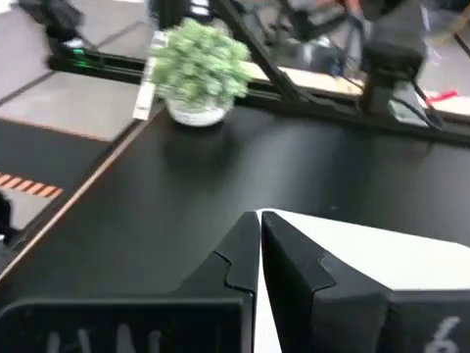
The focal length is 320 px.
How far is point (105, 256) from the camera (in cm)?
33.9
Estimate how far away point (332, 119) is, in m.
0.592
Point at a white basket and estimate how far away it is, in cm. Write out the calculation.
Pixel: (204, 117)
Opposite edges: (169, 111), (223, 118)
Size in pixels = √((223 − 169)² + (118 − 111)²) = 54 px
Real size ≈ 9.1 cm
Depth = focal length × real size / size in pixels = 320 × 9.1 / 54 = 53.9 cm
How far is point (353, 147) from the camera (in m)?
0.521
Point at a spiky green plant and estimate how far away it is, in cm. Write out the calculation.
Pixel: (200, 76)
Opposite edges: (152, 51), (247, 84)
Size in pixels = √((247 − 152)² + (84 − 51)²) = 101 px
Real size ≈ 16.2 cm
Depth = focal length × real size / size in pixels = 320 × 16.2 / 101 = 51.3 cm
